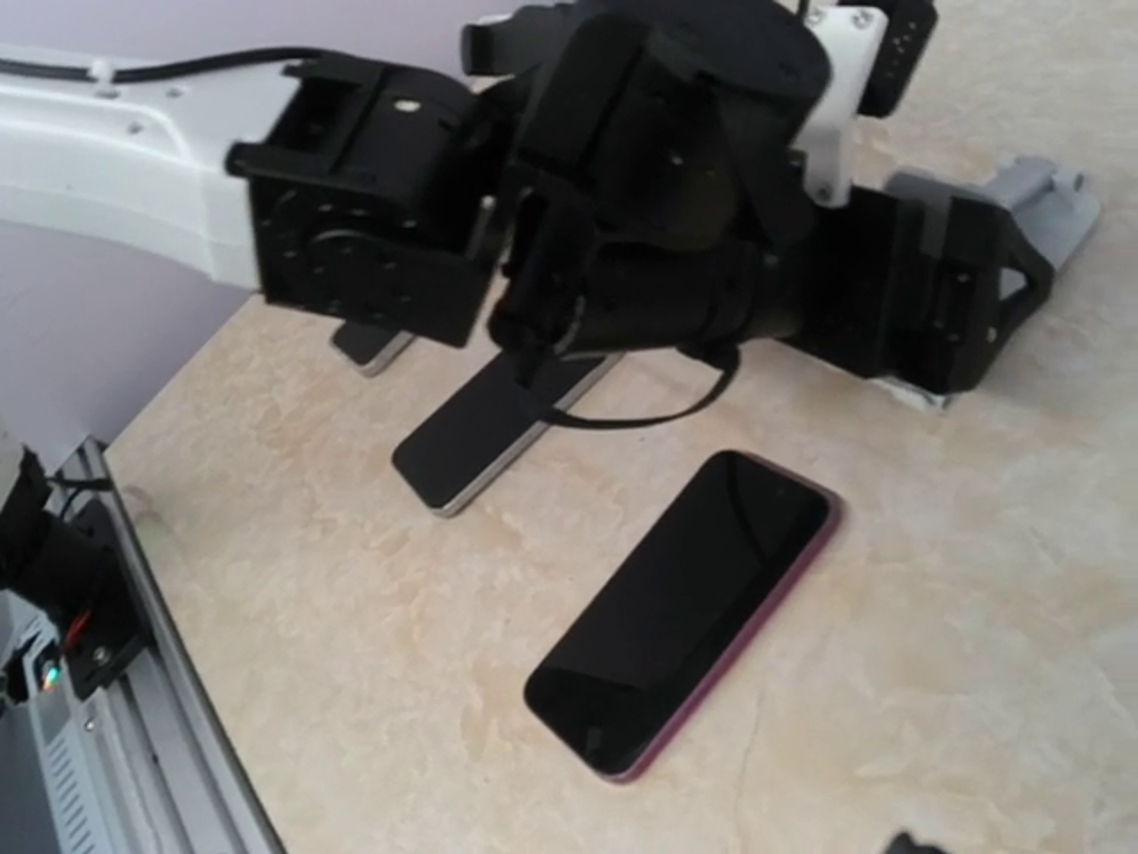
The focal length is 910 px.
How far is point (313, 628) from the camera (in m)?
0.484
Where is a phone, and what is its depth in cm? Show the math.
Pixel: (744, 529)
Endpoints: (569, 745), (790, 474)
Size in the image = √((790 - 569)² + (745 - 474)²) = 350 px
Actual size ≈ 14.7 cm
Distance = focal length × actual size / size in the image = 910 × 14.7 / 350 = 38.2 cm
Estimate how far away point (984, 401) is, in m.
0.366
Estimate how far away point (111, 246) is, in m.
0.737
